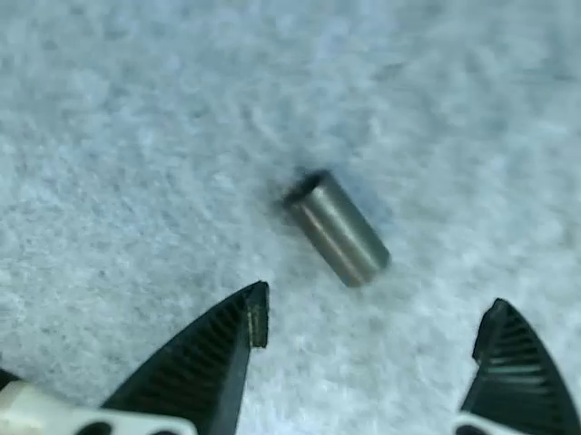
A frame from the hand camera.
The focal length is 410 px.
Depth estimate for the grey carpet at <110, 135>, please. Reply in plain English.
Maybe 4.9 in.
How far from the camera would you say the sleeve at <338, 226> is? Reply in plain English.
The depth is 4.8 in.
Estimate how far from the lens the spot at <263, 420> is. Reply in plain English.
The spot at <263, 420> sits about 6.9 in away.
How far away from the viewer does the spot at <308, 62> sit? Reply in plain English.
The spot at <308, 62> sits about 4.5 in away.
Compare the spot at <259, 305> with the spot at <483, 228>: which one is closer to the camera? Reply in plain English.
Going with the spot at <259, 305>.
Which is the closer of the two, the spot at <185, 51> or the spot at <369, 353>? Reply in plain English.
The nearer one is the spot at <185, 51>.
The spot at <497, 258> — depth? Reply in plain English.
It's about 5.5 in away.
